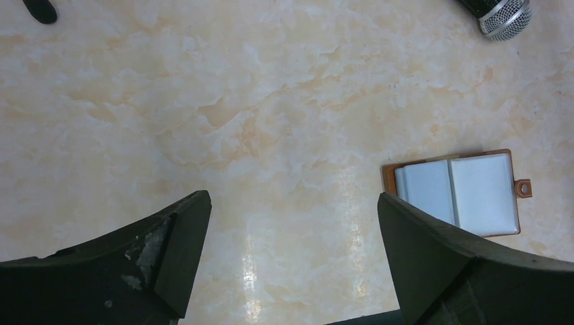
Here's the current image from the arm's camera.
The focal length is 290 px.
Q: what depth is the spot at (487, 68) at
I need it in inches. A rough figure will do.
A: Approximately 15in.
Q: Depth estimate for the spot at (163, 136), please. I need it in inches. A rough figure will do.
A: Depth: 12in.
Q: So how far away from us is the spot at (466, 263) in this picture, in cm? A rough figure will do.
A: Roughly 7cm from the viewpoint.
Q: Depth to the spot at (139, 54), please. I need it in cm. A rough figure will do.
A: The camera is 30cm from the spot at (139, 54).
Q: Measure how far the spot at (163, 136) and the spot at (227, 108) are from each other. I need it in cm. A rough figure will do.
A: Best guess: 7cm.
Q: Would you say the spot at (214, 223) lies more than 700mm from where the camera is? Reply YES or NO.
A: NO.
